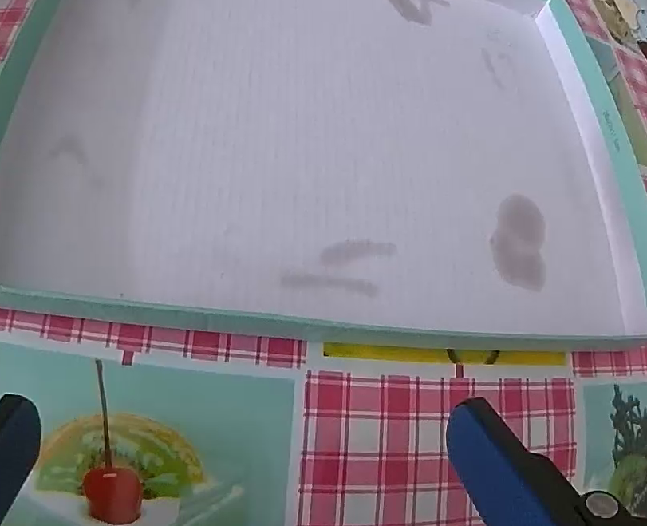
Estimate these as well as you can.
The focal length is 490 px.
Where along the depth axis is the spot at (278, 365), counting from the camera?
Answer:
Depth: 16.7 cm.
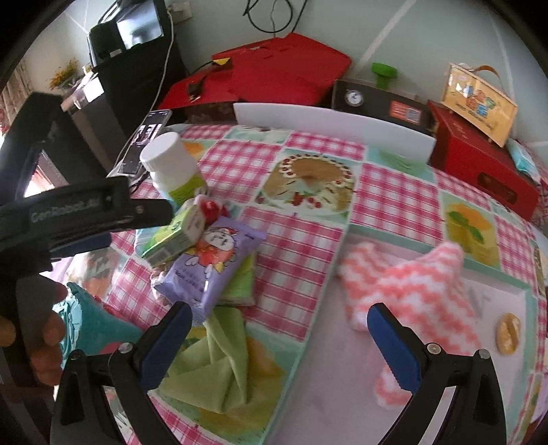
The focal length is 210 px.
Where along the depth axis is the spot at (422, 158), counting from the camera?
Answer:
Depth: 29.6 cm.
